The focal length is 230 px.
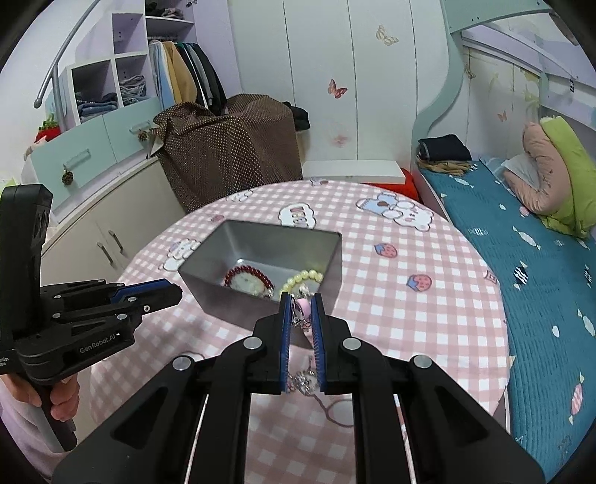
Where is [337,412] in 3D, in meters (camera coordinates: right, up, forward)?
(0.031, -0.136, 0.145)

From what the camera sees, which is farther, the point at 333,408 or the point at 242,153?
the point at 242,153

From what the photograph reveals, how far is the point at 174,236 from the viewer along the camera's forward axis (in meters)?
0.39

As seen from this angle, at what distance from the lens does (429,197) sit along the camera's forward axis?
1051 mm

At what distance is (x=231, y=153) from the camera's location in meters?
0.78

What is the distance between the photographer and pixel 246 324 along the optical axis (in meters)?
0.21

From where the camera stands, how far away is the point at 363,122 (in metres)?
1.29

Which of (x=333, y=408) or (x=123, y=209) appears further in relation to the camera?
(x=123, y=209)

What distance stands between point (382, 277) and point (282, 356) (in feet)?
0.69

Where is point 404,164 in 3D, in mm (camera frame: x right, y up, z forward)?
(733, 533, 1394)

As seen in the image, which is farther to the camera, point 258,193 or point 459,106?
point 459,106

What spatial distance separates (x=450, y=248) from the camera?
0.879 feet

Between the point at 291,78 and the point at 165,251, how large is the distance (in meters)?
1.36

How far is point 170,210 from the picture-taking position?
38.40 inches

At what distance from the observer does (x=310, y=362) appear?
0.609 ft

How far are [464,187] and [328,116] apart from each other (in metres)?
0.93

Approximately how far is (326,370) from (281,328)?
0.03m

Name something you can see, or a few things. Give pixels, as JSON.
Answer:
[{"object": "silver chain", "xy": [301, 317]}, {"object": "teal sheet", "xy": [539, 279]}]
